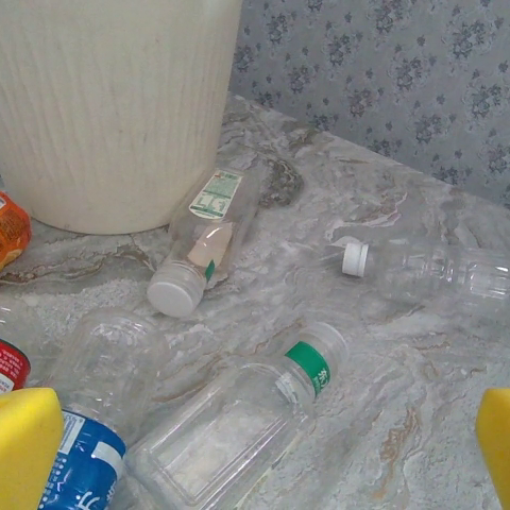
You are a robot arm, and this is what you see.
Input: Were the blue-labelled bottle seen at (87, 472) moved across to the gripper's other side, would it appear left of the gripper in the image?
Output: no
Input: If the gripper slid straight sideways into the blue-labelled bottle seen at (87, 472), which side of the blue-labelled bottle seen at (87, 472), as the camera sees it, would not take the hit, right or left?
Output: left
